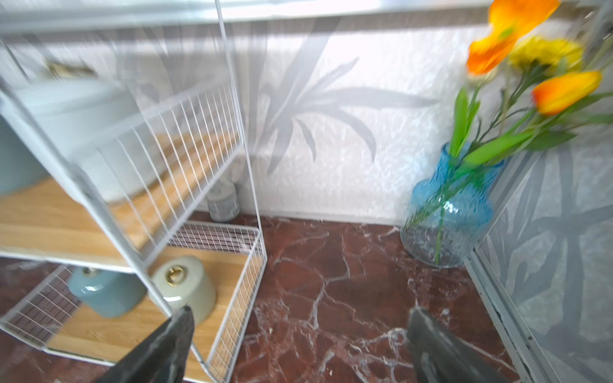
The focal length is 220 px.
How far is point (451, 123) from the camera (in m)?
0.397
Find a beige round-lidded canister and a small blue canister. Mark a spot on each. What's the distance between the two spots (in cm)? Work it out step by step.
Beige round-lidded canister: at (182, 280), depth ≈ 30.5 cm
Small blue canister: at (111, 291), depth ≈ 32.8 cm
Gap in the image plane ≈ 12.3 cm
Depth gap = 32.8 − 30.5 = 2.3 cm
Total distance = √(gap in the image plane² + depth gap²) = √(12.3² + 2.3²) = 12.5 cm
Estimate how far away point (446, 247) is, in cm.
39.6
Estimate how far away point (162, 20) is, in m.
0.350
